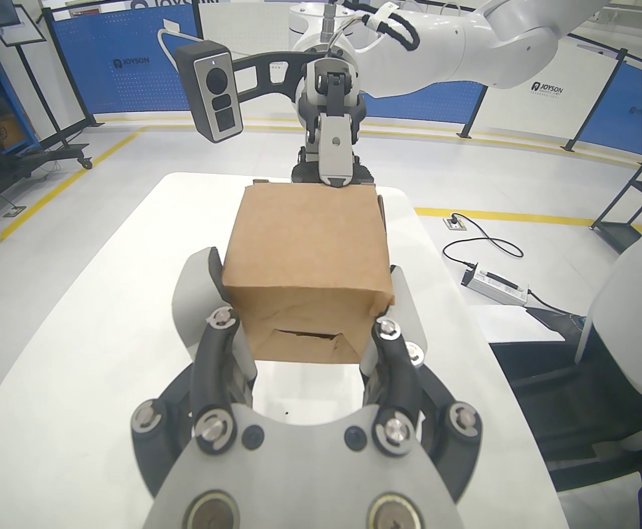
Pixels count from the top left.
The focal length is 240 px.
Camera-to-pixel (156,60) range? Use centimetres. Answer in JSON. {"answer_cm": 226.2}
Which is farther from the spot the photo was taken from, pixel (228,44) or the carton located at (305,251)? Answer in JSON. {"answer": "pixel (228,44)"}
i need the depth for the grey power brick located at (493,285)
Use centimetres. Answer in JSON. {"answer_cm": 110.8}
